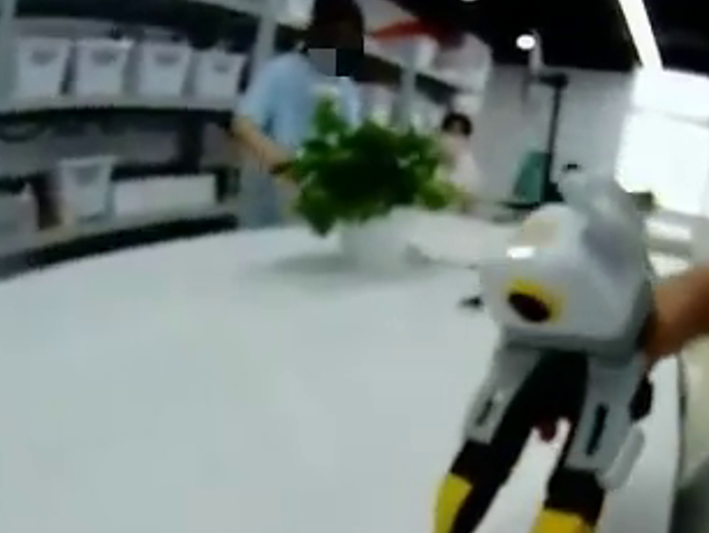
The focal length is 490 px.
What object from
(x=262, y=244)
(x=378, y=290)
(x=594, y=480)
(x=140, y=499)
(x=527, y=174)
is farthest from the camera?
(x=527, y=174)

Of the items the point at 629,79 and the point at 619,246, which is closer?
the point at 619,246

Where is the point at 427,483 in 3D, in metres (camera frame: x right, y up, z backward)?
(0.046, -0.149, -0.313)

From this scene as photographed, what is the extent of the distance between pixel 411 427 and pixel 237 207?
8.029 ft

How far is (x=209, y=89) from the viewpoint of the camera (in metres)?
2.27

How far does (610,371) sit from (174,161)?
2.93 metres

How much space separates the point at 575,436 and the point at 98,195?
243.6 cm

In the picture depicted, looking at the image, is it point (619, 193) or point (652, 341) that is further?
point (652, 341)

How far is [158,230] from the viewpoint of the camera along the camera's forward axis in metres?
2.73

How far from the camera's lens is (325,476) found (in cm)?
32.2

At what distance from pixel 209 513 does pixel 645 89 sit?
16.436 ft

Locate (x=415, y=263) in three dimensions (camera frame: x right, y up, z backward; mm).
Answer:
(130, 7, -1048)

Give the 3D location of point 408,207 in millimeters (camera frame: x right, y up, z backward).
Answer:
(99, 111, -921)

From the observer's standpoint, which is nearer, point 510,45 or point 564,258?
point 564,258

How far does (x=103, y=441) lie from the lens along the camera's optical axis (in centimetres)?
35.1

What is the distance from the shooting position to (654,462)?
0.32m

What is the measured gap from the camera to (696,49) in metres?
3.56

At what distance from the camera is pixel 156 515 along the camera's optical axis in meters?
0.27

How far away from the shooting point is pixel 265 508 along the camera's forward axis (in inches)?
11.23

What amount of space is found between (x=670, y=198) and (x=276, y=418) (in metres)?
4.57

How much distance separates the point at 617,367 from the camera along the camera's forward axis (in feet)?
0.68

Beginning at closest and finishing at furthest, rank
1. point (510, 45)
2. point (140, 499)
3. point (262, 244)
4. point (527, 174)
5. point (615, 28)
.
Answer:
point (140, 499), point (262, 244), point (527, 174), point (615, 28), point (510, 45)

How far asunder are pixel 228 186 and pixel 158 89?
949 mm
